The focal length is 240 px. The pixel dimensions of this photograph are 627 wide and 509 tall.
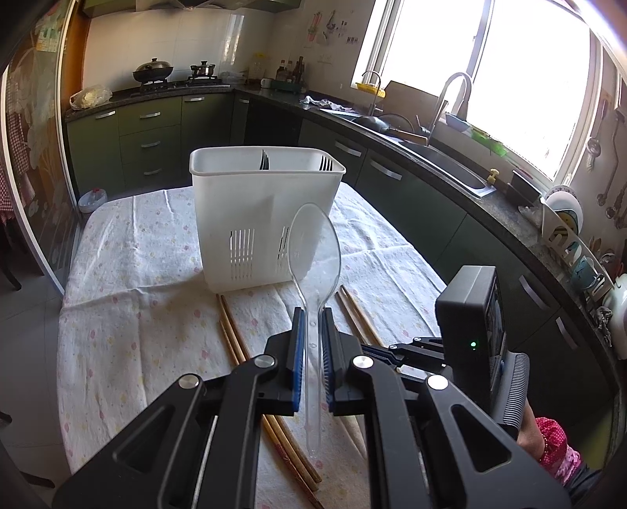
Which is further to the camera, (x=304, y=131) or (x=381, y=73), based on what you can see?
(x=381, y=73)

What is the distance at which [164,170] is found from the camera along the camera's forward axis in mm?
1501

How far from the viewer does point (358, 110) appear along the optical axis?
1.277m

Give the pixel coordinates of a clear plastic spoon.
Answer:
[314,243]

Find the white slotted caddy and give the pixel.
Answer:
[267, 220]

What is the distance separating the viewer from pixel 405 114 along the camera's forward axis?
1054 mm

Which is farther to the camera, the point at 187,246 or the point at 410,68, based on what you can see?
the point at 410,68

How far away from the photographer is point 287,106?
1.019 meters

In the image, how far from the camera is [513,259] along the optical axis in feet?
1.579

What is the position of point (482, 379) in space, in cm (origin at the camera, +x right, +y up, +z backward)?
(9.5, -6.8, -9.6)

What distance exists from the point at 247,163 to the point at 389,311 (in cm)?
25.8

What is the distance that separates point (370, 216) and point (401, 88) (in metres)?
1.131

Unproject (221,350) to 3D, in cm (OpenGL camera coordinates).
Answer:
(-9.3, -9.7, -22.5)

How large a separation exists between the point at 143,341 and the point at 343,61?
1.841 meters

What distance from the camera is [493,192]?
0.748 meters

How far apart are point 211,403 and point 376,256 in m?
0.356

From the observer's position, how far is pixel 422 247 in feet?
2.365

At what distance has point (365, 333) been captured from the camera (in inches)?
11.02

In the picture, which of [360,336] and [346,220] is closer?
[360,336]
